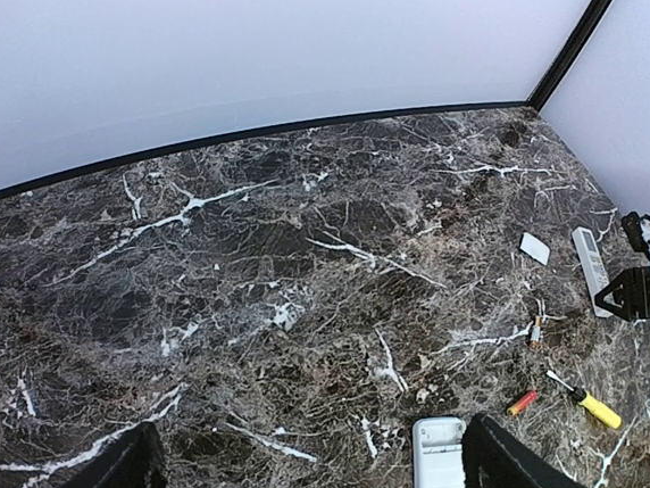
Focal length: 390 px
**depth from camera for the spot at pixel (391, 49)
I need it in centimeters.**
Around 51 cm.

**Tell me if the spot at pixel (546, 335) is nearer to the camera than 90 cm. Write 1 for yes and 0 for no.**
1

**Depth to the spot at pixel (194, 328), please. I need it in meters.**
Around 0.35 m.

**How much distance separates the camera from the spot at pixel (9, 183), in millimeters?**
Around 381 mm.

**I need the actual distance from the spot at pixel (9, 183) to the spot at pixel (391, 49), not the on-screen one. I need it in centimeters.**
Around 56 cm.

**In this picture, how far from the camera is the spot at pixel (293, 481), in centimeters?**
Around 29 cm.

